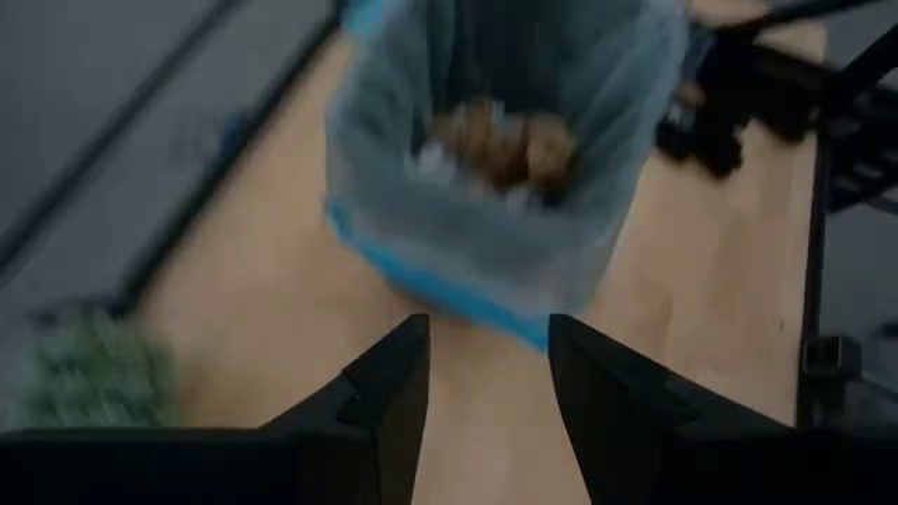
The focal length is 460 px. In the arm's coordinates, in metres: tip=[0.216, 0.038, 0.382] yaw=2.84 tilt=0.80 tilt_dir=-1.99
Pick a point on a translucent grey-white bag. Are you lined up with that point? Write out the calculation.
Translucent grey-white bag: at (578, 58)
Where the gripper would land if lowered vertically: (418, 438)
Offset right in the picture ~ 0.104 m
Offset up in the picture ~ 0.262 m
Picture right, in the arm's axes = (cos(yaw), sin(yaw)) = (cos(2.84), sin(2.84)) = (-0.955, 0.297)
Picture up, in the arm's axes = (-sin(yaw), cos(yaw)) = (-0.297, -0.955)
Move = offset right * picture right + offset up * picture up = 0.104 * (-0.955, 0.297) + 0.262 * (-0.297, -0.955) = (-0.177, -0.219) m
Goal = tip + move = (0.216, 0.038) + (-0.177, -0.219) = (0.039, -0.181) m
Distance to move = sqrt((-0.177)**2 + (-0.219)**2) = 0.282 m
Lined up (within 0.02 m)? 0.282 >= 0.02, so no
